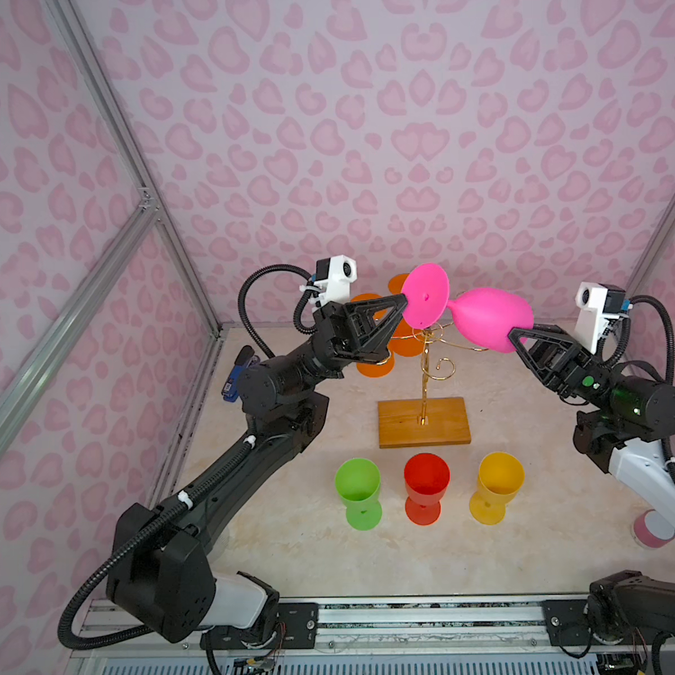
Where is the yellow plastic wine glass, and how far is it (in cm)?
(500, 475), 80.9 cm
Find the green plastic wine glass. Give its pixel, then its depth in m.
(358, 481), 0.812 m
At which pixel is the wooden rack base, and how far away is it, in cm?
(447, 418), 100.4 cm
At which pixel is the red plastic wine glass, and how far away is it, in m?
(427, 476), 0.783 m
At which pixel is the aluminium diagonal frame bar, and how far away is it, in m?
(141, 212), 0.900 m
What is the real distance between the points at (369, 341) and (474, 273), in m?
0.716
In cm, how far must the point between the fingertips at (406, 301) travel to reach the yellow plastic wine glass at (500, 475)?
46.7
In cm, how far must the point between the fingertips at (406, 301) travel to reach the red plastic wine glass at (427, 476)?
40.6
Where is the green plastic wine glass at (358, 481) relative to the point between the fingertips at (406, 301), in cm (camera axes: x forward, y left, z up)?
31.4, 8.5, -30.4
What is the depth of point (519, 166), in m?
0.926
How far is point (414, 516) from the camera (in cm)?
87.3
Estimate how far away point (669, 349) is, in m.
0.600
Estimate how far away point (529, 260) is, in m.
1.108
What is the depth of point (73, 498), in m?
0.749
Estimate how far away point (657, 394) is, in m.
0.492
